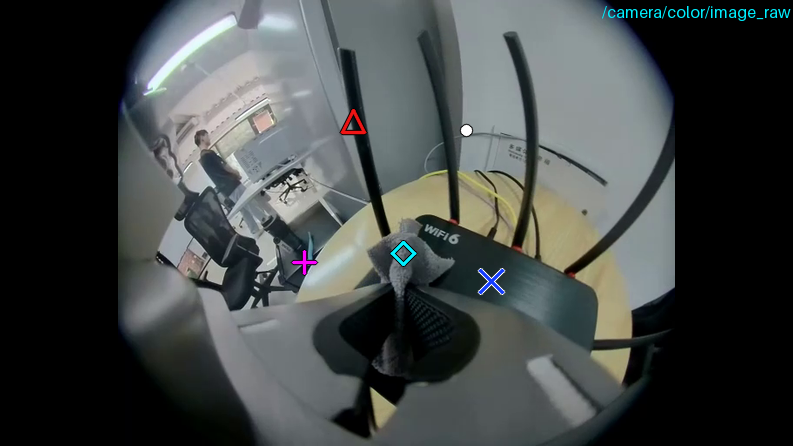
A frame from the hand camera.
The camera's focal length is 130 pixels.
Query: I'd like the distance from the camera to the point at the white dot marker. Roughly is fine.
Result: About 310 mm
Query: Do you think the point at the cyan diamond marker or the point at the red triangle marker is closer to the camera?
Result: The point at the red triangle marker
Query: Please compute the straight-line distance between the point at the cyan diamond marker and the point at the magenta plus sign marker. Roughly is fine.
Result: About 554 mm
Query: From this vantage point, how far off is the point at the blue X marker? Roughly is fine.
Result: About 95 mm
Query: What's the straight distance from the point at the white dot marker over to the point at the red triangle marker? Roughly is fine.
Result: About 381 mm
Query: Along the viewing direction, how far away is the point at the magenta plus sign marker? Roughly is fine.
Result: About 466 mm
